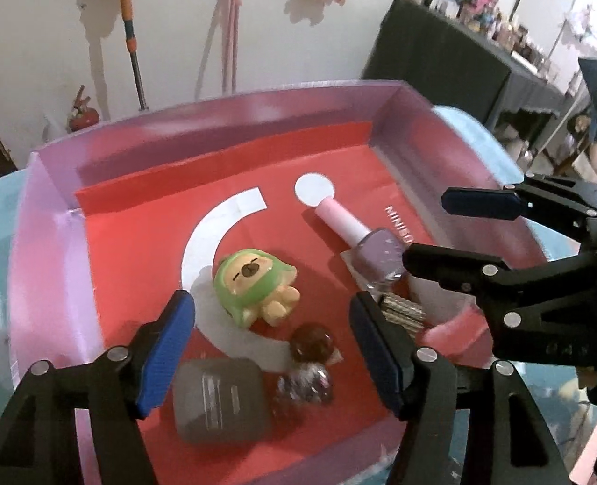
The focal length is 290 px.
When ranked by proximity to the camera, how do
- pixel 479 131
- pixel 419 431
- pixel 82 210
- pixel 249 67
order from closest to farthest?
pixel 419 431 → pixel 82 210 → pixel 479 131 → pixel 249 67

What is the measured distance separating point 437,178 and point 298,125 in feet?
0.448

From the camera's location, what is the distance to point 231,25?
0.806 m

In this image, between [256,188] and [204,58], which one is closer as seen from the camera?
[256,188]

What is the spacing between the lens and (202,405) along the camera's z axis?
0.121 m

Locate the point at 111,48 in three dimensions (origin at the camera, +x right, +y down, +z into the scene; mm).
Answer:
(-645, -679, 684)

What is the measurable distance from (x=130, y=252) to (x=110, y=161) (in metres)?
0.065

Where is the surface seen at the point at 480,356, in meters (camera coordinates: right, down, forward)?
(0.124, 0.078, 0.155)

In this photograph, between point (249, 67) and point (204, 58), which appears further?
point (249, 67)

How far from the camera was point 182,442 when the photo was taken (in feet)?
0.400

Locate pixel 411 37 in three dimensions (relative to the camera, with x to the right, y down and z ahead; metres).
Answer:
(0.536, -0.897, 0.982)

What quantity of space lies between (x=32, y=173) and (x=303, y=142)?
205 millimetres

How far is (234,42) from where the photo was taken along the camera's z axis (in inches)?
34.57

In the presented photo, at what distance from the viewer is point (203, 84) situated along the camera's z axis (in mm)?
1018

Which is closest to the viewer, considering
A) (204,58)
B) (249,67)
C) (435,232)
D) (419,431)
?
(419,431)

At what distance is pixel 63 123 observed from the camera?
0.792 metres

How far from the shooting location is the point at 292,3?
0.847 m

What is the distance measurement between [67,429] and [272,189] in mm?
202

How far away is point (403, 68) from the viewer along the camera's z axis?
3.629 ft

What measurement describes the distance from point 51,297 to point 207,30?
3.574 feet

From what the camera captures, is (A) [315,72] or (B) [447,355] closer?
(B) [447,355]

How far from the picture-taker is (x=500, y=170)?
32.2cm

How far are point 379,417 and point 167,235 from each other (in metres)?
0.185
